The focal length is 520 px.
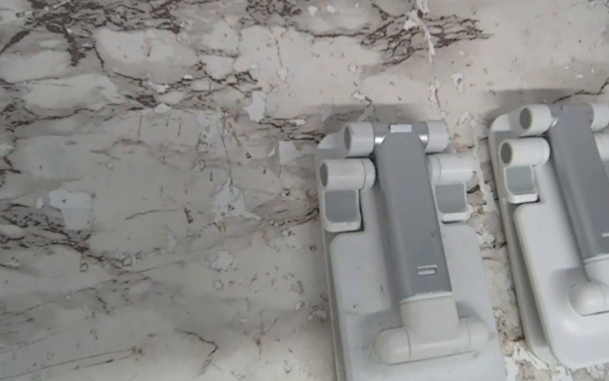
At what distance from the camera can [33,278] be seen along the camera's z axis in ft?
0.673

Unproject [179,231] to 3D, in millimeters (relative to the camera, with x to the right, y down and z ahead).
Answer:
(-50, 16, 218)

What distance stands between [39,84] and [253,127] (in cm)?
8.7

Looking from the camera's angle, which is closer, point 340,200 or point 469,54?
point 340,200

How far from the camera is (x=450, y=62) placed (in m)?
0.259

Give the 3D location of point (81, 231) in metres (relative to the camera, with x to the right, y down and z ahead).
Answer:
(-0.086, 0.015, 0.211)

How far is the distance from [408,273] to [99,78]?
14.8 centimetres

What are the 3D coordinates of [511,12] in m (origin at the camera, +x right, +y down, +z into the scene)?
(0.112, -0.089, 0.272)

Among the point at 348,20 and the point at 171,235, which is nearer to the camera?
the point at 171,235

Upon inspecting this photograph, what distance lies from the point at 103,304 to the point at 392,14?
18.0cm

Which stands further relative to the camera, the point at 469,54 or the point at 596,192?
the point at 469,54

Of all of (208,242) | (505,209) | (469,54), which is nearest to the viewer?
(208,242)

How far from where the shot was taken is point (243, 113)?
0.233m

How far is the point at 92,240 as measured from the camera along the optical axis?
21.1cm

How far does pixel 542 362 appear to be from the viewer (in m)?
0.235

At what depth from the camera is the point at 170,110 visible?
0.747ft

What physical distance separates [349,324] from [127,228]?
95 millimetres

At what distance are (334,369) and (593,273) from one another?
0.118 m

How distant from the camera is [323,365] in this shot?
0.216 metres

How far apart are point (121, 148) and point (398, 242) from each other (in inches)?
4.66

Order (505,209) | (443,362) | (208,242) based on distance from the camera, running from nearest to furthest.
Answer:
(443,362)
(208,242)
(505,209)

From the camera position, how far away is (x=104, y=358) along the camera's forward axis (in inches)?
8.01

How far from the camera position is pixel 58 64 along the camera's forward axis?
0.223 m
